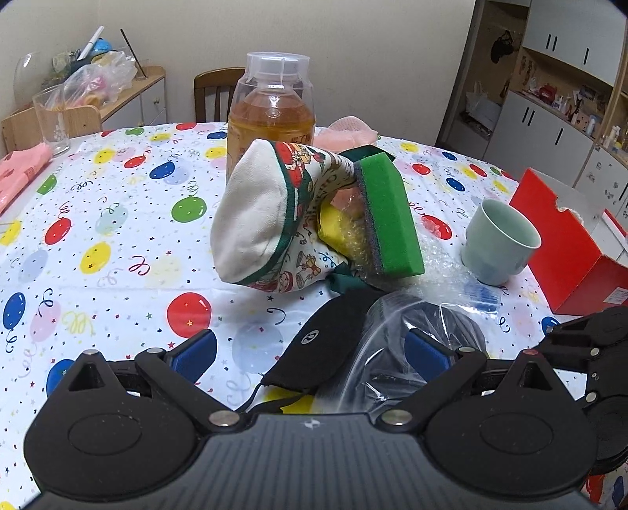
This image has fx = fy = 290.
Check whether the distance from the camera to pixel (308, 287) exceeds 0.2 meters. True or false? True
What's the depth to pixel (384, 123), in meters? It's roughly 1.244 meters from the lens.
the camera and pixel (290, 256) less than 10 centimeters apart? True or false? False
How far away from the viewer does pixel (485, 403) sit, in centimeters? About 5.8 centimeters from the camera.
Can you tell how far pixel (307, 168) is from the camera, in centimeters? The depth is 17.0 centimeters.
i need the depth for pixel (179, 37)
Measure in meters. The camera is 0.806 meters from pixel (179, 37).
